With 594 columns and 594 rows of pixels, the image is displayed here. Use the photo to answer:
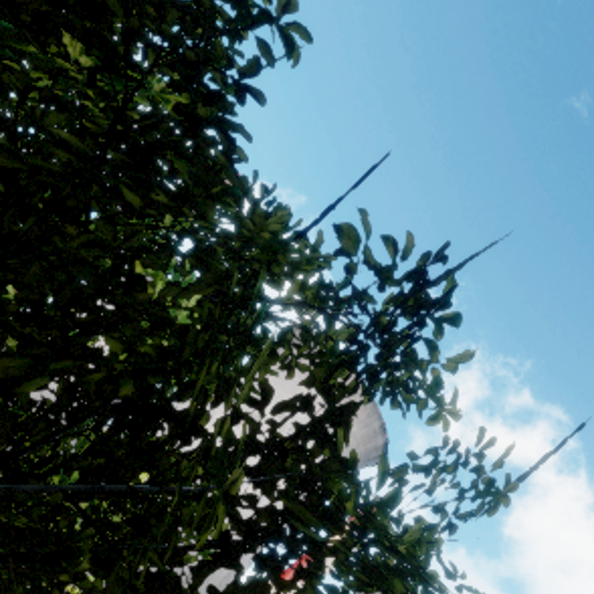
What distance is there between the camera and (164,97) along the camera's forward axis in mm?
4026

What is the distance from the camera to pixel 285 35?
3.03 m

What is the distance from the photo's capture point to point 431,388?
5.59m

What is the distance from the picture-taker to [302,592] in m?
4.74

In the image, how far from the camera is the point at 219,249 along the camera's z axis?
12.8ft

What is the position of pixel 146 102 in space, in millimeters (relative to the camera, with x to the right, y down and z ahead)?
(-769, -1035, 4125)

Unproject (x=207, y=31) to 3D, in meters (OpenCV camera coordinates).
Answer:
(-0.34, -1.12, 3.23)

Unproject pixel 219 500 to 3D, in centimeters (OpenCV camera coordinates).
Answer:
(-25, 71, 223)

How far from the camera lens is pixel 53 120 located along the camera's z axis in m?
4.39

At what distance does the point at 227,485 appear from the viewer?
2.22m

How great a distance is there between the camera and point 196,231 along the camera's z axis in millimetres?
8317

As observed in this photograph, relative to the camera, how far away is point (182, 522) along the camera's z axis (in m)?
2.50
